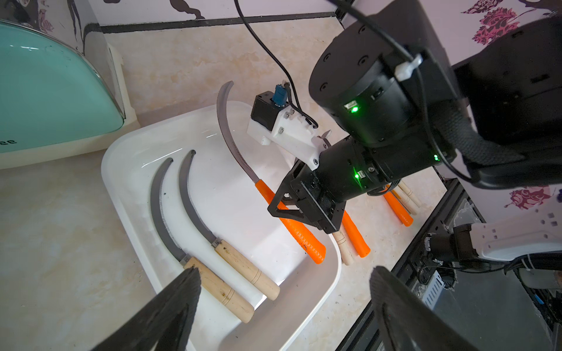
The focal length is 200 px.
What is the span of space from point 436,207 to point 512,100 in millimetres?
609

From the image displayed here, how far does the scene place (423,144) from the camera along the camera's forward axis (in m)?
0.145

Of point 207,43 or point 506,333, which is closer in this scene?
point 207,43

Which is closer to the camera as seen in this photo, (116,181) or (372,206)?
(116,181)

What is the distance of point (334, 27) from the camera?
0.708 m

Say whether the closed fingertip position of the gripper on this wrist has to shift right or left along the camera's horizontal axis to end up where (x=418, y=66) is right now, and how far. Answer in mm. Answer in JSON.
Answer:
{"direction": "right", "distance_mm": 69}

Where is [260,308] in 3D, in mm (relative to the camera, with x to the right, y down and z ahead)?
(-37, 220, 329)

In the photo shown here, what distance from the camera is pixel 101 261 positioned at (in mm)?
272

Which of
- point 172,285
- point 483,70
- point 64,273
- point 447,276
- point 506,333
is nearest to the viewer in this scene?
point 172,285

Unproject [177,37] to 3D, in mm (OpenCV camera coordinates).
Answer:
(-233, -269, 434)

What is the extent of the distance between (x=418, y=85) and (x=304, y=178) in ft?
0.369

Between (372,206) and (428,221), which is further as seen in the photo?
(428,221)

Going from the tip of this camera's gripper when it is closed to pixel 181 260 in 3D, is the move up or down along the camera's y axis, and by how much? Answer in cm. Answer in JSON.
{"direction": "down", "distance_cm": 8.3}

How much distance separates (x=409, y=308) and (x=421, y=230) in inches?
23.55

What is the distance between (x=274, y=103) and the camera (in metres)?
0.206

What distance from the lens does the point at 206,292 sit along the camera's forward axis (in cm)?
30.8

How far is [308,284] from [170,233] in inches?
9.59

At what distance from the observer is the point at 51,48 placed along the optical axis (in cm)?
17.9

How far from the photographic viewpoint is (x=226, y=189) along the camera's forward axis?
1.212 feet

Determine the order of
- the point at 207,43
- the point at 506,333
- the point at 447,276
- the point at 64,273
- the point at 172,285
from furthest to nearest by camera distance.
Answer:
the point at 506,333, the point at 447,276, the point at 207,43, the point at 64,273, the point at 172,285

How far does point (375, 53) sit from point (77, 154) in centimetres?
39.4

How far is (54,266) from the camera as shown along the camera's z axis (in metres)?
0.252

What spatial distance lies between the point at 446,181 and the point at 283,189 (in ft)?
2.456

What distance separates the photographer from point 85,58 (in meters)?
0.206

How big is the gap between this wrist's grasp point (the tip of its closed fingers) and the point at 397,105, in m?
0.112

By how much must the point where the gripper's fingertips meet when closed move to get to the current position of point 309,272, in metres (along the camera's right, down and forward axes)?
(0.049, 0.133, 0.271)

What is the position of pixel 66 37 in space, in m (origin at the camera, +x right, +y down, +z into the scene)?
(-0.213, -0.120, 0.193)
